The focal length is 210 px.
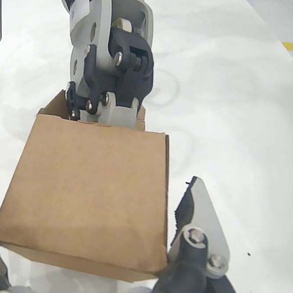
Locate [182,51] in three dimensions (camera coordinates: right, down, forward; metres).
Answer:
(0.052, -0.142, 0.354)

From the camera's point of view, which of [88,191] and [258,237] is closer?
[88,191]

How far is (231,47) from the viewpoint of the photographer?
1.282 feet

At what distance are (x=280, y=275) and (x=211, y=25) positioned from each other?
1.296 ft

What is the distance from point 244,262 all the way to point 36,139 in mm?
188

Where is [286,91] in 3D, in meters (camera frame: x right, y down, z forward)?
(0.188, -0.074, 0.348)

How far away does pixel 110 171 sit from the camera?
0.11 m

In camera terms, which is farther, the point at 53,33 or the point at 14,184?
the point at 53,33

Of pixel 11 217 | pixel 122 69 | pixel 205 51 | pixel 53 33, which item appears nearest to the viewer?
pixel 11 217

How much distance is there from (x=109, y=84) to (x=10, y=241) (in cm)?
10.2

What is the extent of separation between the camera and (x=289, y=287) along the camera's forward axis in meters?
0.18

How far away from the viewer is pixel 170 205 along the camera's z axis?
0.20 metres

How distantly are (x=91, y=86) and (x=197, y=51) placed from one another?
0.28 m

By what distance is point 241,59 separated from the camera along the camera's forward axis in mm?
375

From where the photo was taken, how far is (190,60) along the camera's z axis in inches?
13.51

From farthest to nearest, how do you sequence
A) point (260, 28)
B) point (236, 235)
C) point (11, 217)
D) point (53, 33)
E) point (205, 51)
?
point (260, 28)
point (205, 51)
point (53, 33)
point (236, 235)
point (11, 217)

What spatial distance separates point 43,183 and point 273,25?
2209mm

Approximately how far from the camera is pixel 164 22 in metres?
0.40

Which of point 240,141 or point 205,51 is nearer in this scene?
point 240,141

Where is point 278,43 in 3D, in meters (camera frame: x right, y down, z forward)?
(0.223, -0.175, 0.436)

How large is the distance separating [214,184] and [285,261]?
8.3 cm

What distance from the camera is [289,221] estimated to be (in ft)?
0.72

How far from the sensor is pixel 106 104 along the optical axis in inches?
5.07
